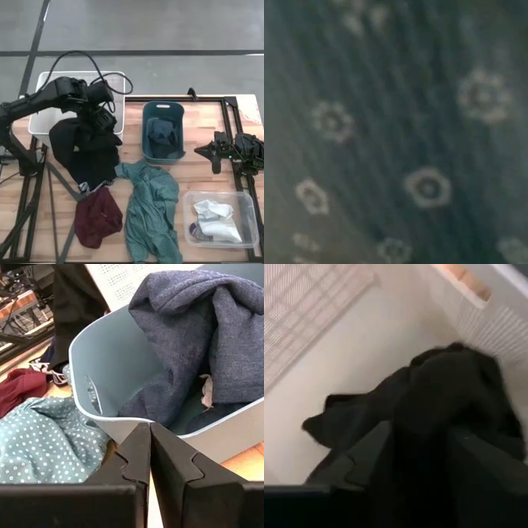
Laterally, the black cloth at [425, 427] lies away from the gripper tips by 2 millimetres to the right.
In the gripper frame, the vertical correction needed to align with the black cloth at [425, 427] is 7 millimetres up.
